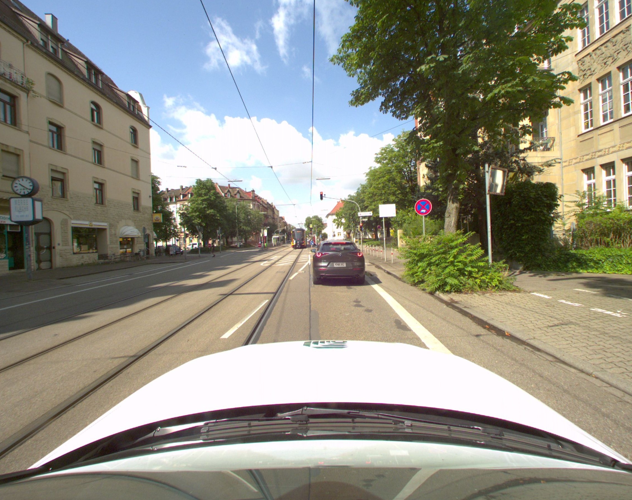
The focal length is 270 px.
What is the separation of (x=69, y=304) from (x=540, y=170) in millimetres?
19646

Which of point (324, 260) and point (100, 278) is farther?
point (100, 278)

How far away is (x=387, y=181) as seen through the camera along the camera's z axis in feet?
108

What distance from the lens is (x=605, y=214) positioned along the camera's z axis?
11.6m

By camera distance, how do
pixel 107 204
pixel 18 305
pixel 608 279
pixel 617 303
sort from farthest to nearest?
pixel 107 204
pixel 18 305
pixel 608 279
pixel 617 303

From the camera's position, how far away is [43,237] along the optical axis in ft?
63.0

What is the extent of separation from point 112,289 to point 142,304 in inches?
188

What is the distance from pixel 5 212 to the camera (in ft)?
53.4

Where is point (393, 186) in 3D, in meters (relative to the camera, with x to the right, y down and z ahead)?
(11.00, -8.90, 37.28)

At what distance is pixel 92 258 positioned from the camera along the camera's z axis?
900 inches

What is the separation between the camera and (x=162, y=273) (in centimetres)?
1631

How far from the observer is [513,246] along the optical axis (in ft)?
32.2

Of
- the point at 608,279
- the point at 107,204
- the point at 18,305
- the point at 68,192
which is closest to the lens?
the point at 608,279

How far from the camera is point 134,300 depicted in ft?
25.6

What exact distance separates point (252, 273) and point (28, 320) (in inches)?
296

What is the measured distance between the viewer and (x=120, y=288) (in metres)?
10.4

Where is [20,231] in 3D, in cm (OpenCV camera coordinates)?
(-1855, -117, 1728)

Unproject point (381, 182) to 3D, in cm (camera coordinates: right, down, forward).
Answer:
(853, -868, 3432)

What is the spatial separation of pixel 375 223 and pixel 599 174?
33.7 metres

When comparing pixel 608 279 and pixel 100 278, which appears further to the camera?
pixel 100 278

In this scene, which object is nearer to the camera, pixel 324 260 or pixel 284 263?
pixel 324 260

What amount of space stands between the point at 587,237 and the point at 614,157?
3994 mm

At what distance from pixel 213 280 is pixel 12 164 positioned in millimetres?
15613
